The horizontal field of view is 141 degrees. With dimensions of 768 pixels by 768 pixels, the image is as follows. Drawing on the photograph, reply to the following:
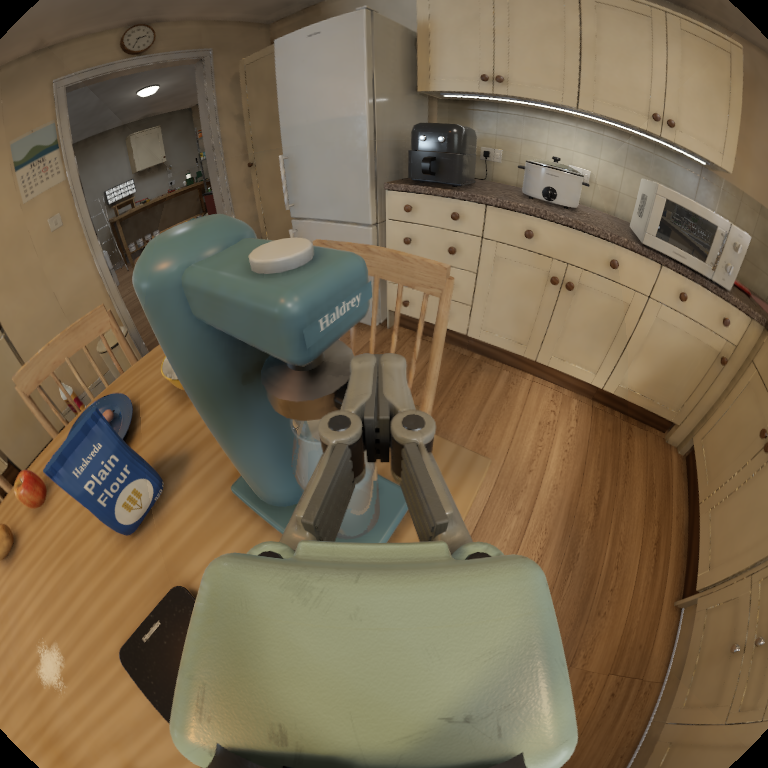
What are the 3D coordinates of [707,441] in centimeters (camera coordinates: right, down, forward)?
(160.5, 28.5, 92.2)

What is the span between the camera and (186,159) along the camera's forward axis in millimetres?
3737

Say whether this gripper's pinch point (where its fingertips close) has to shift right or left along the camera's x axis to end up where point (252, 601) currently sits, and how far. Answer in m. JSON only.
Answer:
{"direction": "left", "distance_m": 0.021}

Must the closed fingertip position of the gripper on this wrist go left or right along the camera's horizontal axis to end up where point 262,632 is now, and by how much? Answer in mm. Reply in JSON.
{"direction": "left", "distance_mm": 18}

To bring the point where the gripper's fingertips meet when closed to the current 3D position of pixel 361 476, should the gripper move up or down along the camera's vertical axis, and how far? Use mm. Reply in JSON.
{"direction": "down", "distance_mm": 30}

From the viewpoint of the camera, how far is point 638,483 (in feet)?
3.594

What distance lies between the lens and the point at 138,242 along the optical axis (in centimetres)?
340.3

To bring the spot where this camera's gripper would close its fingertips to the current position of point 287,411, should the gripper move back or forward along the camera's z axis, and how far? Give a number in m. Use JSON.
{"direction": "forward", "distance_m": 0.037}

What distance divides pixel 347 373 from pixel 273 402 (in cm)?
4.7

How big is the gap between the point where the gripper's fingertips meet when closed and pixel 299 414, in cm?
6.0

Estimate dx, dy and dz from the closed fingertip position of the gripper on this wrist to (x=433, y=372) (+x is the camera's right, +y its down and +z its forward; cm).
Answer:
(12.5, -3.2, 62.6)

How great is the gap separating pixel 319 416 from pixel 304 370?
2.8 centimetres

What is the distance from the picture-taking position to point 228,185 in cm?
183.6

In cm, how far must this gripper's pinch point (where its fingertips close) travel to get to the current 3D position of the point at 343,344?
7.3

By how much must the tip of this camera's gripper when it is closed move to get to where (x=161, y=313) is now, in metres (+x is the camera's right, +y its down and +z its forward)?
(-0.141, -0.049, 0.025)

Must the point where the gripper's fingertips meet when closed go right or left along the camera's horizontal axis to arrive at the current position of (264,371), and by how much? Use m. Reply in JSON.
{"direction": "left", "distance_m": 0.071}

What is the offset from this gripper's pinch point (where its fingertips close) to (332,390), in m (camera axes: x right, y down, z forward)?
(-0.026, 0.000, 0.034)

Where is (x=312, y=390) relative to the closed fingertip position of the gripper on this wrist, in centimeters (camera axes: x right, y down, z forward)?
(-3.7, 0.0, 3.2)

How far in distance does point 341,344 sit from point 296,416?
5.5cm

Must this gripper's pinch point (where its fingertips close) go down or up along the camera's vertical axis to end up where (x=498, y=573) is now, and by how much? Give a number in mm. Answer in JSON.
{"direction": "down", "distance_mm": 31}
